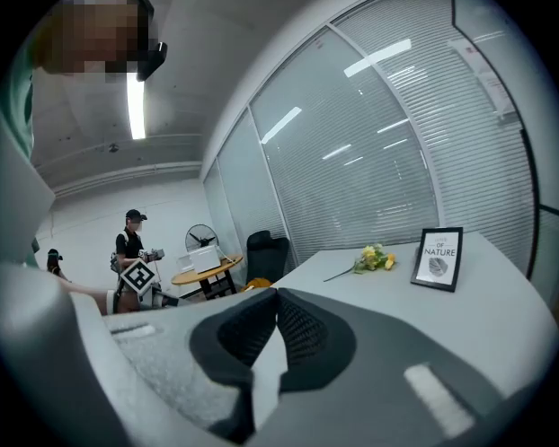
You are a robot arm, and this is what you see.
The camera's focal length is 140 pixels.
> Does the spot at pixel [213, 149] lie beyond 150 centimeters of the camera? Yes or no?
Yes.
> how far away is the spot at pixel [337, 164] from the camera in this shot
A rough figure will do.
81 centimeters.
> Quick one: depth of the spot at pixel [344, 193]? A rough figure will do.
83 centimeters.
